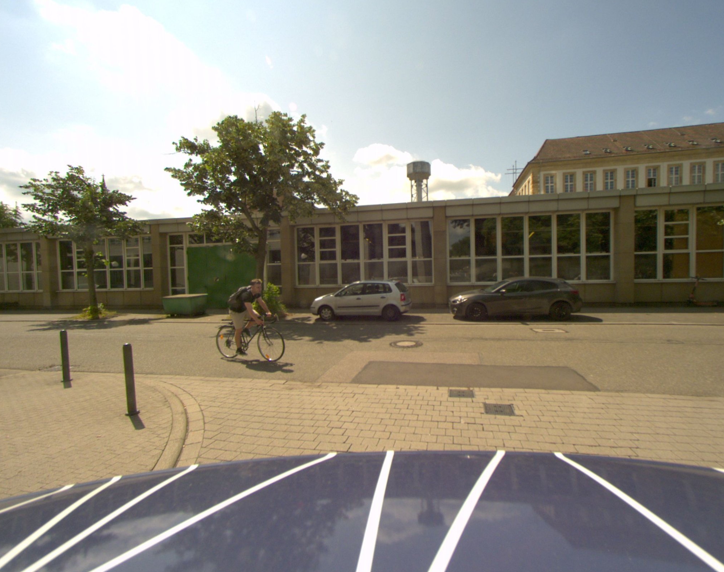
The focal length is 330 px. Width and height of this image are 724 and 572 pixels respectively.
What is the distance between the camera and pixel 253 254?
1381 centimetres

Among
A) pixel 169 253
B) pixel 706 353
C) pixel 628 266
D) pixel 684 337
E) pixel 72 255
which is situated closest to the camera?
pixel 706 353

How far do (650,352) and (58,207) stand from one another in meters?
22.4

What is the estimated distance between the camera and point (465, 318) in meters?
11.2

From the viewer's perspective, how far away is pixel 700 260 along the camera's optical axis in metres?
12.2

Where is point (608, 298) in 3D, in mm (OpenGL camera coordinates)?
(10565, -535, -13014)

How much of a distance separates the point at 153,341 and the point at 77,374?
3079 millimetres

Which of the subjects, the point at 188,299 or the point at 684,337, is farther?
the point at 188,299

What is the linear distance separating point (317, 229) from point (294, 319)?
17.0 feet

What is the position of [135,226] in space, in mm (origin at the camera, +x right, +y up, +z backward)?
(-10766, 2870, -16898)

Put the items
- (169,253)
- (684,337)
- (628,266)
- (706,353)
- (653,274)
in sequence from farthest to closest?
(169,253) → (653,274) → (628,266) → (684,337) → (706,353)

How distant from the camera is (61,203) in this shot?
15.8 m

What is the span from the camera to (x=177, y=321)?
1472 centimetres

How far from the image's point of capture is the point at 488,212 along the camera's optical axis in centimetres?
1394

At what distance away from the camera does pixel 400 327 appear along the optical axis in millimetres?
11011

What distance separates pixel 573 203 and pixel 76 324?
70.9ft

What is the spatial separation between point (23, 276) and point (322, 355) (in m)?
24.9

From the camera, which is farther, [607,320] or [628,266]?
[628,266]

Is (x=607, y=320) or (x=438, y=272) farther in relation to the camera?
(x=438, y=272)

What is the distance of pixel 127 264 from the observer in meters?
20.3

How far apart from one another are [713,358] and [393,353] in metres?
6.79

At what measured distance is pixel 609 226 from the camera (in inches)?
536

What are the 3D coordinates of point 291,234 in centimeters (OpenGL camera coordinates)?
(-339, 256, -1680)
